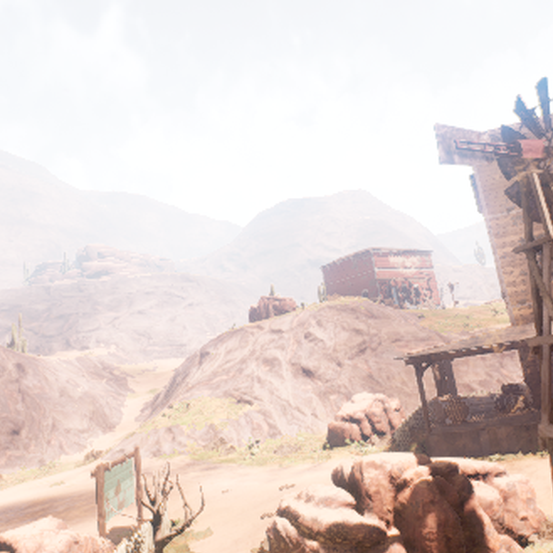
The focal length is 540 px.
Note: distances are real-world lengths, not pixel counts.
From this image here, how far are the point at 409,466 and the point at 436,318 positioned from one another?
124ft

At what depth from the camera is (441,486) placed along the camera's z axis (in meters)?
10.2

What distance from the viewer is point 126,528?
59.2 feet

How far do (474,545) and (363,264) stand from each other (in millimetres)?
47672

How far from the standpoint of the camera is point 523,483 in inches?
441

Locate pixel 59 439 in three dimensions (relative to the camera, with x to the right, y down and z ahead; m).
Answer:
(-14.73, 10.85, 40.13)

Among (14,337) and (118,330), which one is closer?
(14,337)

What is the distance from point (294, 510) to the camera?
1022 centimetres

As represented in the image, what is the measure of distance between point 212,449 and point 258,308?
65.0 ft

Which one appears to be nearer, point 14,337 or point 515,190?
point 515,190

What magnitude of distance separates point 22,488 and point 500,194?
28359 mm

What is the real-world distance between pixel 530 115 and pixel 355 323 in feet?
98.5

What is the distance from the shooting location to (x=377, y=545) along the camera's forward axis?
32.5ft

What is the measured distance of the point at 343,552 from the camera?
377 inches

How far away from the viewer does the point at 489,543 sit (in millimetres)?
10041

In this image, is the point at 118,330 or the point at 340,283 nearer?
the point at 340,283

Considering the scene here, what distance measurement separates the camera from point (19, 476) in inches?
1413

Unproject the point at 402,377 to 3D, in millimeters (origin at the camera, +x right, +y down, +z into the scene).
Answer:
(8306, 6313, 35636)

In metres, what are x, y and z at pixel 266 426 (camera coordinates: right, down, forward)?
(-0.43, 8.52, 33.24)

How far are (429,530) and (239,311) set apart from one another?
70616mm

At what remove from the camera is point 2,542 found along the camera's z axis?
1112 centimetres

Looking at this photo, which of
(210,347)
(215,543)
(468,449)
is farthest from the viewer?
(210,347)

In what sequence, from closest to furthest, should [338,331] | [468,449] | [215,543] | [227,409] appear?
[215,543] < [468,449] < [227,409] < [338,331]
